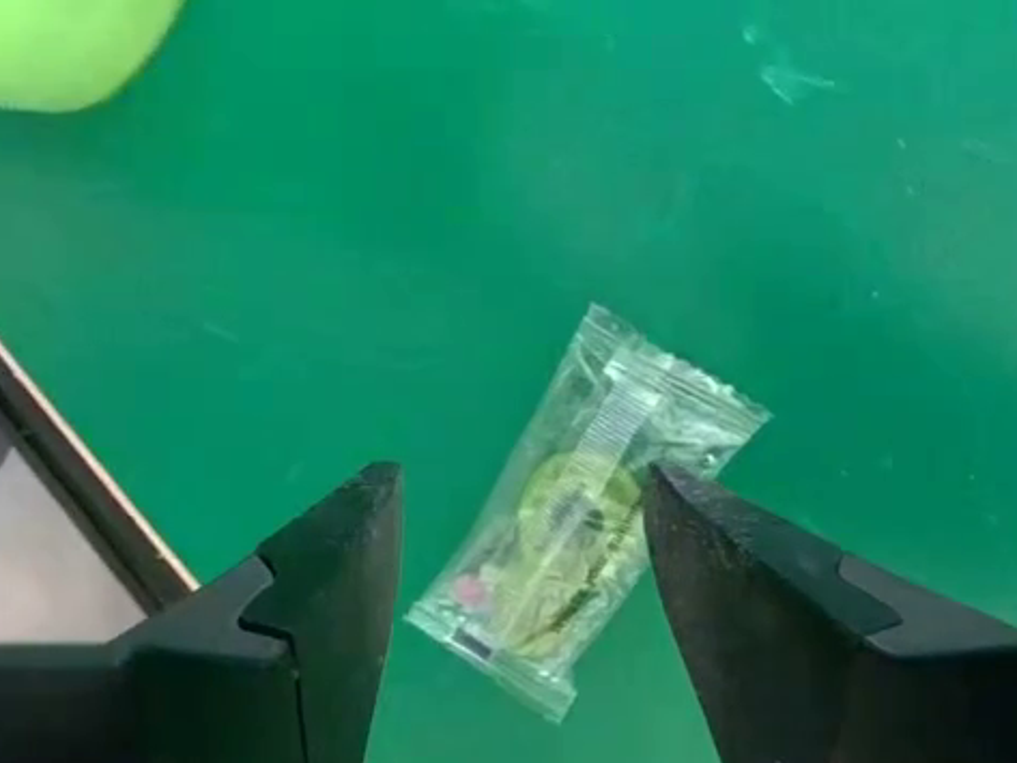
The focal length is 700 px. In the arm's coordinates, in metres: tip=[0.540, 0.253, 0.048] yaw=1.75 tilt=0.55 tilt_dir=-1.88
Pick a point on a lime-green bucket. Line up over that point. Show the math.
Lime-green bucket: pixel (29, 54)
Spot straight below the gripper: (609, 462)
Gap right in the image ~ -0.129 m
Gap up in the image ~ 0.088 m
Image right, in the arm's axes = (cos(yaw), sin(yaw)) = (cos(1.75), sin(1.75)) = (-0.178, 0.984)
Image up, in the arm's axes = (-sin(yaw), cos(yaw)) = (-0.984, -0.178)
Move = gap right * image right + gap up * image up = -0.129 * (-0.178, 0.984) + 0.088 * (-0.984, -0.178) = (-0.064, -0.143) m
Goal = tip + move = (0.540, 0.253) + (-0.064, -0.143) = (0.476, 0.110) m
Length of the move = sqrt((-0.064)**2 + (-0.143)**2) = 0.157 m
Already lined up (within 0.02 m)? 0.157 >= 0.02, so no
